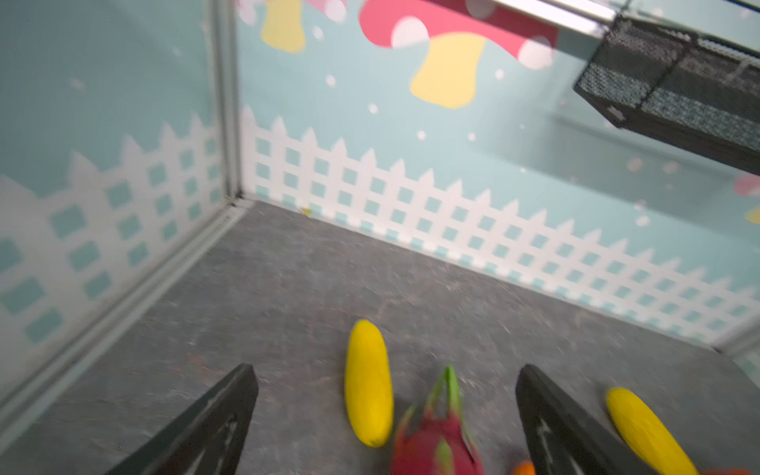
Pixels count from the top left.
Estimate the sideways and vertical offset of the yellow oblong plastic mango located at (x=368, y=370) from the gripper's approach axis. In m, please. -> 0.015 meters left, 0.177 meters down
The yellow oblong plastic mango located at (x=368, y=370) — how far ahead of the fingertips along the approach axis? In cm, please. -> Roughly 13.9 centimeters
